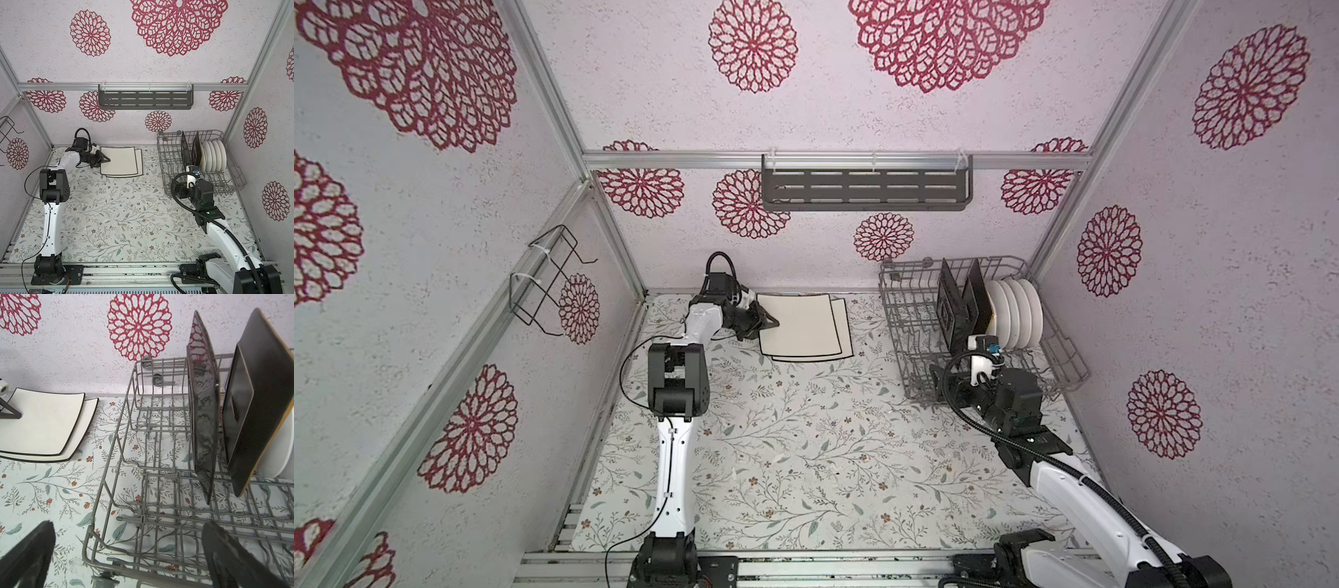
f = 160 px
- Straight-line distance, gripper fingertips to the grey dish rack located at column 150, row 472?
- ~24.1 cm.
